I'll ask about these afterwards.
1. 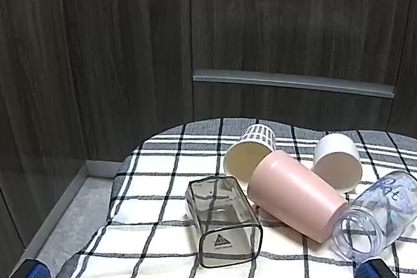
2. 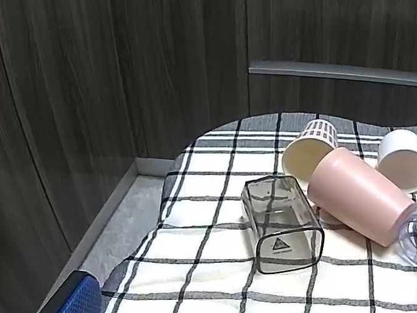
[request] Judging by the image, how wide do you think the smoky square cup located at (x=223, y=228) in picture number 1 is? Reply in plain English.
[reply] Around 6.7 cm, I'd say.
